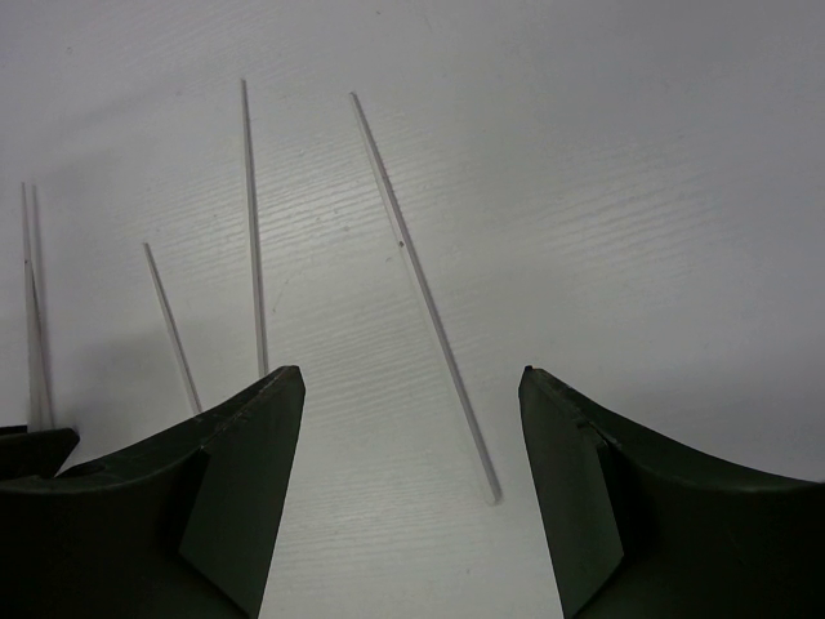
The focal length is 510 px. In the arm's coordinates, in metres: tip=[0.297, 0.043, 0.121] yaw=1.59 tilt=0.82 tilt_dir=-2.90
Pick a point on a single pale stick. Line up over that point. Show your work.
Single pale stick: pixel (419, 284)
Going straight down, the gripper lands at: (464, 333)
Gap right in the image ≈ -0.023 m
Gap up in the image ≈ 0.026 m
Image right, in the arm's axes = (cos(yaw), sin(yaw)) = (cos(1.59), sin(1.59)) = (-0.019, 1.000)
Image up, in the arm's axes = (-sin(yaw), cos(yaw)) = (-1.000, -0.019)
Move = gap right × image right + gap up × image up = -0.023 × (-0.019, 1.000) + 0.026 × (-1.000, -0.019) = (-0.026, -0.023) m
New position = tip + move = (0.297, 0.043) + (-0.026, -0.023) = (0.271, 0.020) m
Length of the move = √((-0.026)² + (-0.023)²) = 0.035 m
Lined up already (within 0.02 m)? 0.035 ≥ 0.02, so no
